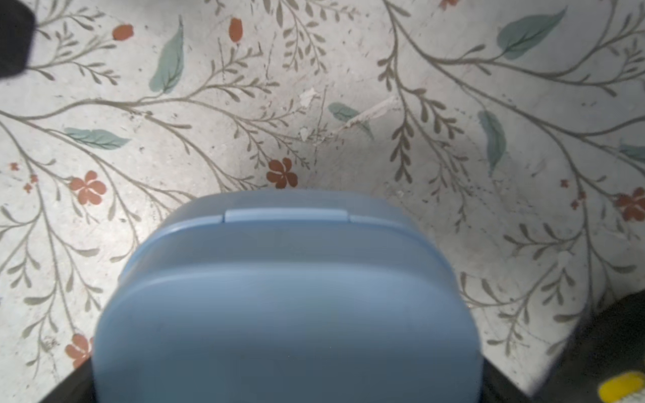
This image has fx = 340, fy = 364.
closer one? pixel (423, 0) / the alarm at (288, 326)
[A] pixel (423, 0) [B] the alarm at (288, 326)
[B] the alarm at (288, 326)
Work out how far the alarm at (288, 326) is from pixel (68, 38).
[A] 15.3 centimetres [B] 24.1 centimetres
[A] 15.3 centimetres
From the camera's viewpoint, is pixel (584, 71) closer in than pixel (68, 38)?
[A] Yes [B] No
[B] No
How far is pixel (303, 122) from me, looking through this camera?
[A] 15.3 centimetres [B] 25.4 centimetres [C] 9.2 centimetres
[A] 15.3 centimetres
